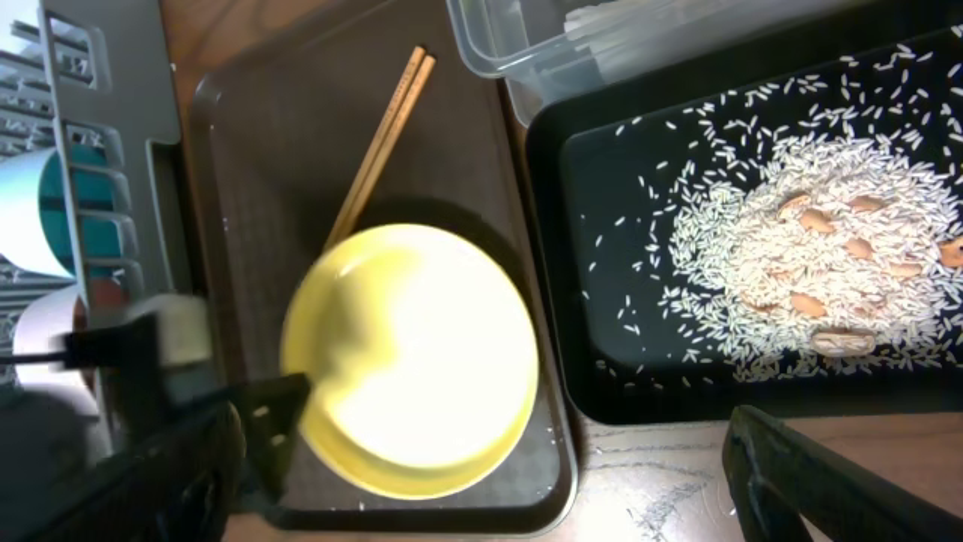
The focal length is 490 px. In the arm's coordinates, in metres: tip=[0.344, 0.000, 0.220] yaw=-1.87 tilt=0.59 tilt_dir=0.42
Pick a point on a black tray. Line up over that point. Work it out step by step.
Black tray: pixel (583, 173)
Spot straight below the gripper: (627, 328)
Gap right in the picture ≈ -0.028 m
Gap up in the picture ≈ 0.098 m
Picture right, in the arm's axes = (cos(yaw), sin(yaw)) = (cos(-1.87), sin(-1.87)) = (-0.295, -0.956)
Picture up, in the arm's axes = (-sin(yaw), cos(yaw)) = (0.956, -0.295)
Move = gap right · picture right + gap up · picture up = -0.028 · (-0.295, -0.956) + 0.098 · (0.956, -0.295) = (0.102, -0.002) m
Target = tip + move = (0.344, 0.000) + (0.102, -0.002) = (0.446, -0.002) m
Length of the move = √(0.102² + (-0.002)²) = 0.102 m
Lined up to begin with (within 0.02 m)? 0.102 ≥ 0.02, so no
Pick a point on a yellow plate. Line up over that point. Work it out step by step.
Yellow plate: pixel (410, 339)
Spot straight below the gripper: (627, 328)
Gap right in the picture ≈ -0.155 m
Gap up in the picture ≈ -0.016 m
Picture right, in the arm's axes = (cos(yaw), sin(yaw)) = (cos(-1.87), sin(-1.87)) = (-0.295, -0.956)
Picture up, in the arm's axes = (-sin(yaw), cos(yaw)) = (0.956, -0.295)
Move = gap right · picture right + gap up · picture up = -0.155 · (-0.295, -0.956) + (-0.016) · (0.956, -0.295) = (0.030, 0.153) m
Target = tip + move = (0.344, 0.000) + (0.030, 0.153) = (0.374, 0.153) m
Length of the move = √(0.030² + 0.153²) = 0.156 m
Lined up to begin with (within 0.02 m)? 0.156 ≥ 0.02, so no
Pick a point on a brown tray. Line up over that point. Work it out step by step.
Brown tray: pixel (289, 107)
Spot straight below the gripper: (627, 328)
Gap right in the picture ≈ -0.279 m
Gap up in the picture ≈ 0.174 m
Picture right, in the arm's axes = (cos(yaw), sin(yaw)) = (cos(-1.87), sin(-1.87)) = (-0.295, -0.956)
Picture up, in the arm's axes = (-sin(yaw), cos(yaw)) = (0.956, -0.295)
Move = gap right · picture right + gap up · picture up = -0.279 · (-0.295, -0.956) + 0.174 · (0.956, -0.295) = (0.249, 0.215) m
Target = tip + move = (0.344, 0.000) + (0.249, 0.215) = (0.593, 0.215) m
Length of the move = √(0.249² + 0.215²) = 0.329 m
Lined up to begin with (within 0.02 m)? 0.329 ≥ 0.02, so no
